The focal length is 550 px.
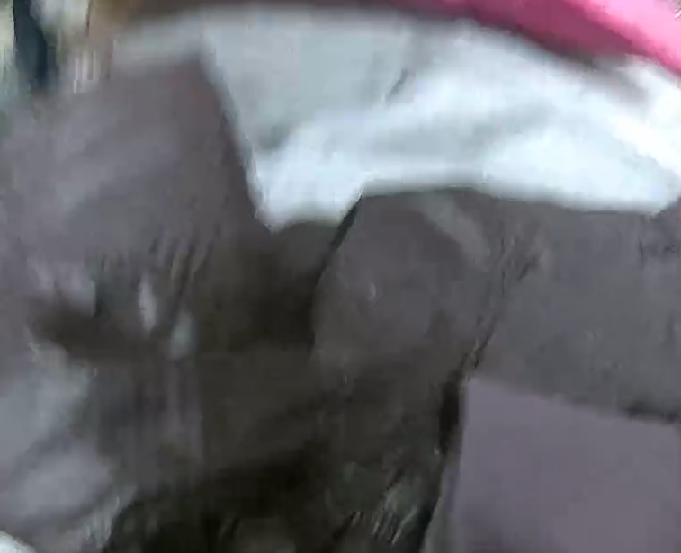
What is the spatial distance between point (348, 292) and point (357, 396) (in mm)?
42

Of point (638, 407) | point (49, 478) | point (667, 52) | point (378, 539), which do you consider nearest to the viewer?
point (49, 478)

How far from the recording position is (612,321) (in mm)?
210

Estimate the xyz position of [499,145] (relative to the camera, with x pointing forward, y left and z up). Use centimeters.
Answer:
(31.9, -9.3, 8.3)

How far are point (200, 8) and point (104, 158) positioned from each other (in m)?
0.232

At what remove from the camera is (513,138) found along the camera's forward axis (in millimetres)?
315

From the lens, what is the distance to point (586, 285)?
221mm

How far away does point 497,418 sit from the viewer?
0.165m

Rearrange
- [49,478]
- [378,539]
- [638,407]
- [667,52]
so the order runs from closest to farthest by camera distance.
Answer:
[49,478]
[378,539]
[638,407]
[667,52]

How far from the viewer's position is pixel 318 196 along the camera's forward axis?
0.269 metres

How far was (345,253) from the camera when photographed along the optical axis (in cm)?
20.9

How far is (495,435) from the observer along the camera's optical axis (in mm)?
161

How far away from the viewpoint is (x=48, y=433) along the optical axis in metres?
0.109

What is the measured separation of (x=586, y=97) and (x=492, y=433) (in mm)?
249

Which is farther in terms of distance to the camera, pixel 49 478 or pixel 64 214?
pixel 64 214

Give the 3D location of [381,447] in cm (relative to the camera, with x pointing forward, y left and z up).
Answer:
(15.5, -1.2, -5.0)

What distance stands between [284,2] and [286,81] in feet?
0.184

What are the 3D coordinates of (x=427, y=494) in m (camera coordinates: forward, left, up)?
(0.147, -0.025, -0.062)

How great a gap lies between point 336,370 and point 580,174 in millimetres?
229

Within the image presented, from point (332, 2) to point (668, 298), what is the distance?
0.262 metres

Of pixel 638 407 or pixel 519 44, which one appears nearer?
pixel 638 407

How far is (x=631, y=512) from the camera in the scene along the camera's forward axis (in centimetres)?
14.9

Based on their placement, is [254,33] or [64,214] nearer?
[64,214]
